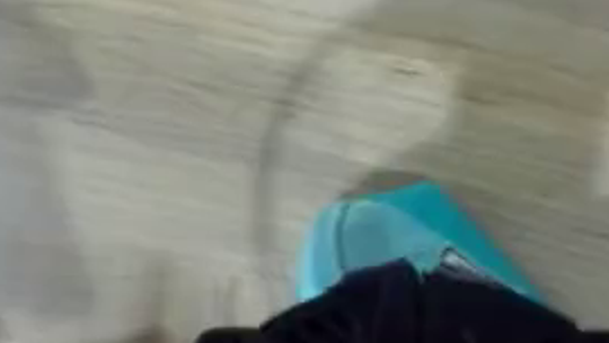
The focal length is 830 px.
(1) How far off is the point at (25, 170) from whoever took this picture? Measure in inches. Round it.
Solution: Maybe 14 in.
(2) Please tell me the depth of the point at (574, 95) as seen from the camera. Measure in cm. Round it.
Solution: 32 cm or so.
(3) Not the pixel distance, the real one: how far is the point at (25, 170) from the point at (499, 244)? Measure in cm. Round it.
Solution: The distance is about 20 cm.
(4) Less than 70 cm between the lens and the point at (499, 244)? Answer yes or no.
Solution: yes
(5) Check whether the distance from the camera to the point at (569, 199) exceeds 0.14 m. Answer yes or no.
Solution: yes
